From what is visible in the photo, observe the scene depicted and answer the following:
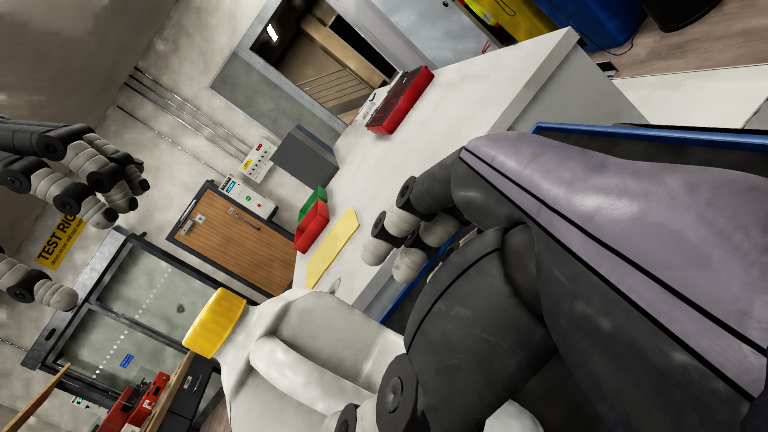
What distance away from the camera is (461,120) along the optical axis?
0.837 metres

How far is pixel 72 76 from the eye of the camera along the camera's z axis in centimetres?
320.3

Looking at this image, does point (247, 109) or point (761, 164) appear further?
point (247, 109)

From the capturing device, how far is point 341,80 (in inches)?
460.04

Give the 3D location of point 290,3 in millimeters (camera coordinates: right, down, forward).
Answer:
(-2049, -4656, 8397)

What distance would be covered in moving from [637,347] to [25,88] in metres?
3.939

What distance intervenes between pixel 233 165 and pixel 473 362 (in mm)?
4798

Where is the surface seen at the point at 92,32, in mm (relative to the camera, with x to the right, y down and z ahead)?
(-2336, -1470, 3071)

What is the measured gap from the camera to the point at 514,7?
2533 millimetres

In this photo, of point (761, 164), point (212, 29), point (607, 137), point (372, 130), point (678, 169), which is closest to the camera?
point (678, 169)

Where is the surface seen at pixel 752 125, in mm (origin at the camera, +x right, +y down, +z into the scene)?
(665, -163, 692)

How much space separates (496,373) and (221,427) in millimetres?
5176

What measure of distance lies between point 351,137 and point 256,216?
2.537m

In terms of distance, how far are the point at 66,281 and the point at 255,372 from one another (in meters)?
5.652

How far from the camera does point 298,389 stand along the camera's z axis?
0.230 m

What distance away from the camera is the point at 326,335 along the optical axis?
0.293 metres

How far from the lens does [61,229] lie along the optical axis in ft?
14.317

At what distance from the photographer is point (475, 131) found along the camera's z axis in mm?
732

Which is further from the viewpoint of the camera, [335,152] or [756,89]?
[335,152]

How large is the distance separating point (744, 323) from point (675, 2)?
2.394 m

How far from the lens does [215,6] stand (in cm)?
403.4

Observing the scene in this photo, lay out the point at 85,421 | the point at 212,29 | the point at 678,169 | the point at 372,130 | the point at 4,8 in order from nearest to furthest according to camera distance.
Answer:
the point at 678,169 → the point at 372,130 → the point at 4,8 → the point at 212,29 → the point at 85,421
